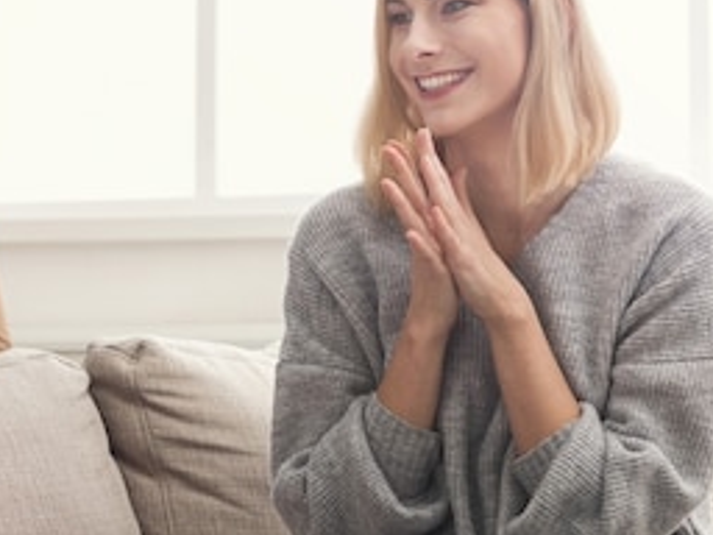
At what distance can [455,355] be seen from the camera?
2407 millimetres

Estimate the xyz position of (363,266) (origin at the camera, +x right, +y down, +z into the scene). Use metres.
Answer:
(0.01, 0.00, 2.47)

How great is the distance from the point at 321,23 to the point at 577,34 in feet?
5.92

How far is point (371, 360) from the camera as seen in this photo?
2.46 m

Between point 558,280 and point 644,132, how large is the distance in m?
1.77

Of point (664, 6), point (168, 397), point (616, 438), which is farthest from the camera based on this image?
point (664, 6)

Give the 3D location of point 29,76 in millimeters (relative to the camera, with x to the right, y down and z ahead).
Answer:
(-649, -379, 4371)

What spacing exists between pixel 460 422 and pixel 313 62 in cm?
200

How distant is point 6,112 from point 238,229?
62cm

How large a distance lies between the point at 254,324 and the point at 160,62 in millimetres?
630

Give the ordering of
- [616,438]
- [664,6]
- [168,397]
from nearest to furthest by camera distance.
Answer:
[616,438], [168,397], [664,6]

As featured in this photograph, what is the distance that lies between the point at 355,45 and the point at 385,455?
2.02m

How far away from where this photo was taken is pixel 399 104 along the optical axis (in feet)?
8.37

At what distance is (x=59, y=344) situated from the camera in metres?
4.06

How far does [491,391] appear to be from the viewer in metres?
2.40

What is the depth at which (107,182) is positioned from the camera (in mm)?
4343

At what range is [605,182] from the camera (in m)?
2.45

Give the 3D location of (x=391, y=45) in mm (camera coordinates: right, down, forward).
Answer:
(40, -252, 2533)

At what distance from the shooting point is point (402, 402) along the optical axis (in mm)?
2343

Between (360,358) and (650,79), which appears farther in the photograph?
(650,79)

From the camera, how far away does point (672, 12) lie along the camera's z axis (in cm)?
410

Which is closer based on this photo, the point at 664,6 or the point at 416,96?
the point at 416,96
